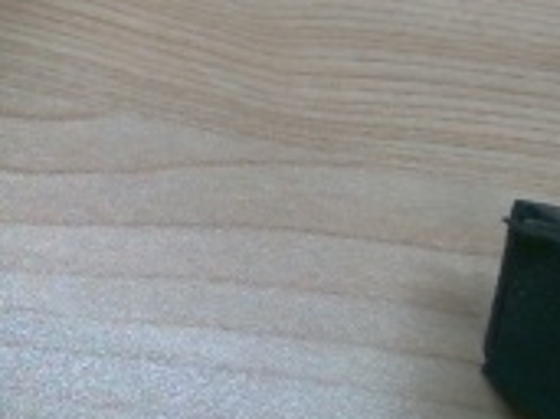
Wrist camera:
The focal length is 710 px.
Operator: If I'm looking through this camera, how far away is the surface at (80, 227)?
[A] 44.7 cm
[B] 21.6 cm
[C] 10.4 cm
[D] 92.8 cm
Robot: C
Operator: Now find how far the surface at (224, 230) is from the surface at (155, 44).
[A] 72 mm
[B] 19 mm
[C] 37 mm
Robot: C
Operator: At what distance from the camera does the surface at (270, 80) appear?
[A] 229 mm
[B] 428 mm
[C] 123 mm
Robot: C
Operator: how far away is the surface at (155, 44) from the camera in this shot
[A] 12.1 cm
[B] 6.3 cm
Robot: A
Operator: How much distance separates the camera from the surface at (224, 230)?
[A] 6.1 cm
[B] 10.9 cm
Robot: B
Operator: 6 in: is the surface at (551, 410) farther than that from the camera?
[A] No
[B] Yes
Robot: A
